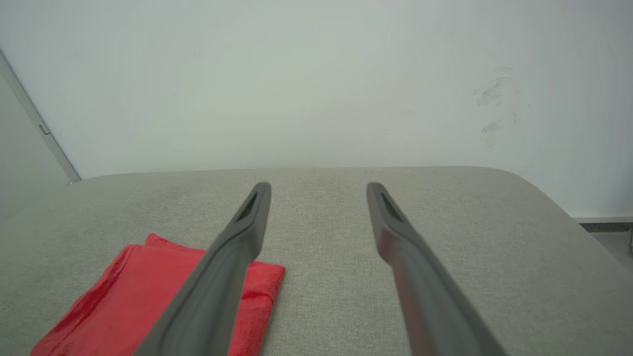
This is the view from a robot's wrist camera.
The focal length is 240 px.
Operator: Estimate the camera's range to the spot at <473, 60>. No need to be exact. Spell it out.
Robot: fifty-five centimetres
Operator: Estimate the camera's range to the spot at <350, 277>. No need to be exact. Spell it out.
Robot: twenty-eight centimetres
Operator: Estimate the camera's range to the spot at <173, 177>. No need to be exact. Spell it out.
Robot: fifty-seven centimetres
Operator: Estimate the camera's range to the spot at <417, 202>. No need to be exact. Spell it out.
Robot: thirty-nine centimetres
Operator: Estimate the camera's range to the spot at <417, 245>. No need to be exact. Spell it out.
Robot: eight centimetres
Operator: Estimate the camera's range to the spot at <531, 96>. No need to be exact. Spell it out.
Robot: fifty-seven centimetres
Operator: Please determine how far apart the spot at <173, 177> and the spot at <417, 202> are. No need to be exact. Spell it out.
Robot: fifty-four centimetres
